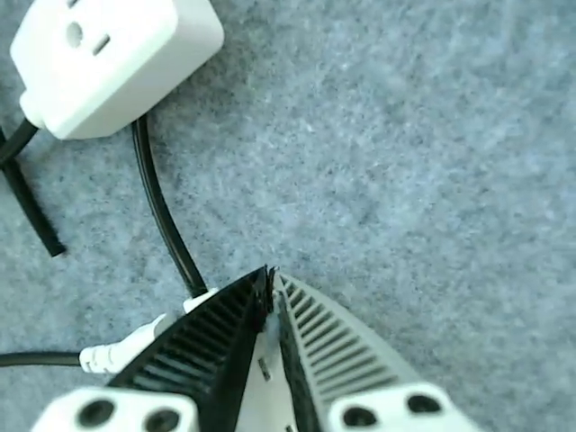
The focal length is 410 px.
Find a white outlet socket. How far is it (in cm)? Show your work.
Position in the image: (108, 53)
Opposite edges: (17, 69), (195, 69)
Size in pixels = 195 - 17 = 178 px
True size ≈ 4.3 cm
Distance from the camera = focal length × true size / size in pixels = 410 × 4.3 / 178 = 9.9 cm
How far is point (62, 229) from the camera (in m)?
0.137
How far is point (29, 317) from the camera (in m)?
0.155
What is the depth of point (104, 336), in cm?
15.0
